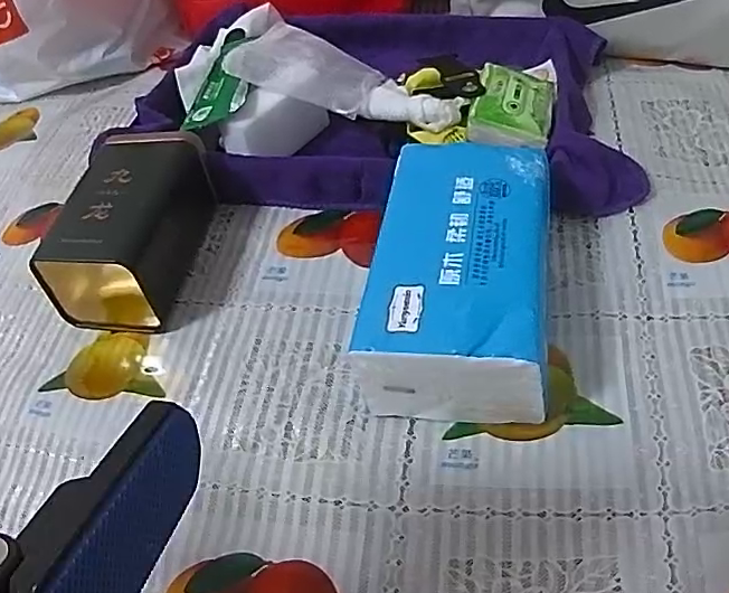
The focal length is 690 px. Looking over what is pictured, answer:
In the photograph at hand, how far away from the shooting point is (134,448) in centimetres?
10.0

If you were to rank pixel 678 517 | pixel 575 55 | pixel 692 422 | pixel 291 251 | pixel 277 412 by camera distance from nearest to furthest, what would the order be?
pixel 678 517, pixel 692 422, pixel 277 412, pixel 291 251, pixel 575 55

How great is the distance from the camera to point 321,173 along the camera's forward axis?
1.451 ft

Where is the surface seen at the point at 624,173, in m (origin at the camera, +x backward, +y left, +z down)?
(-0.419, -0.168, -0.078)

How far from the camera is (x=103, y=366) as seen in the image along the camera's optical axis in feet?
1.319

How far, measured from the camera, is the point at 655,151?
45.3 cm

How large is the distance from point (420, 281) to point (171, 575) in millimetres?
190

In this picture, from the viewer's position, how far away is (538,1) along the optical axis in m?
0.526

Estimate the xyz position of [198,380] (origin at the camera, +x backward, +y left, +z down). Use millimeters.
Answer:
(-385, 95, 49)

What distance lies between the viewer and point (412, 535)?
0.305 metres

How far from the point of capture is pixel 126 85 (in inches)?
24.76

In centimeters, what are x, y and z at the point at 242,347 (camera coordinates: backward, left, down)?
(-39.7, 7.2, 3.0)

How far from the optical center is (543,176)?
373 millimetres

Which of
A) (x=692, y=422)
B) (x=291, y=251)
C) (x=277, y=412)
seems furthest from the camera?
(x=291, y=251)

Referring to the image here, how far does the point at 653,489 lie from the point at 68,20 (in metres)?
0.599

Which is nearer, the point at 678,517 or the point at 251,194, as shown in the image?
the point at 678,517

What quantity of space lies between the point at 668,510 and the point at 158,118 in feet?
1.469

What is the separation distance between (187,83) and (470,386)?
0.373 metres

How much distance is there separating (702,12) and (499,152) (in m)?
0.271

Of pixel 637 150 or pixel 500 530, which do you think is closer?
pixel 500 530

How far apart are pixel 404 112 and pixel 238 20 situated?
7.95 inches

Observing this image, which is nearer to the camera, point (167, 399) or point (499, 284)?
point (499, 284)

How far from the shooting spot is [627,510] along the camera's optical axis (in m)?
0.291
